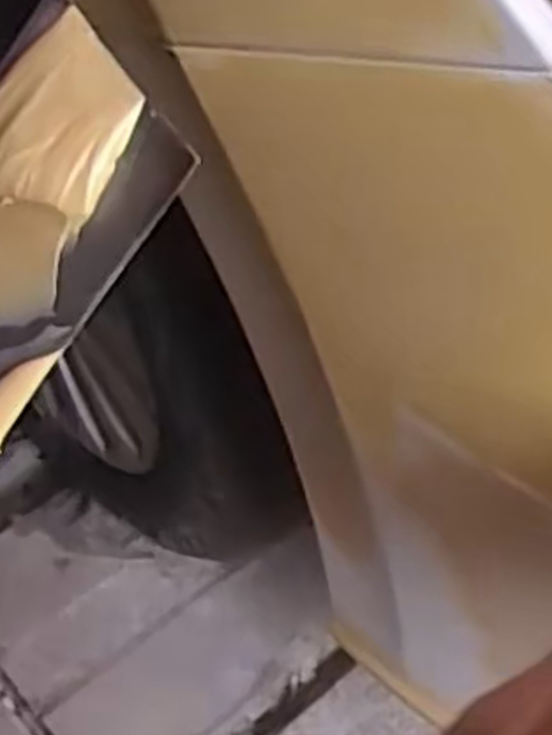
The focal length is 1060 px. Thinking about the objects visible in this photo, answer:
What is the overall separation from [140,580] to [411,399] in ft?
1.838

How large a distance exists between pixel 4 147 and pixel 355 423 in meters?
0.172

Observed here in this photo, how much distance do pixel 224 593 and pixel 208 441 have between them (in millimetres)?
319

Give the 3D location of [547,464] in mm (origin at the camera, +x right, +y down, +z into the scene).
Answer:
(89, 32, 346)

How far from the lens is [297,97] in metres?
0.326

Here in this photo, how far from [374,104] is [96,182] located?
0.280 feet

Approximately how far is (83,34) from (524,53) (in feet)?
0.388

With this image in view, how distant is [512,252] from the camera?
308 millimetres

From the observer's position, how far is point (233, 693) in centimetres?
80.0

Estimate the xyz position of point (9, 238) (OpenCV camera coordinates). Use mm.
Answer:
(-73, -35, 297)

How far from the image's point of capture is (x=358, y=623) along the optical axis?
1.831 ft

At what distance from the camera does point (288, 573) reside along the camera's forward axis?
86.4 cm

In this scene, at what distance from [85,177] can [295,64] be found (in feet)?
0.252

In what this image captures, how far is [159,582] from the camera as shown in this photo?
2.886ft

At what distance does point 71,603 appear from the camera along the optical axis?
2.850 ft

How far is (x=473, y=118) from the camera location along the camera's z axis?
29.5 cm

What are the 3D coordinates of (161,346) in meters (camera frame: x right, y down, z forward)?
(-0.060, -0.010, 0.555)

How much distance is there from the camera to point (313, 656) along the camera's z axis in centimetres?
83.7
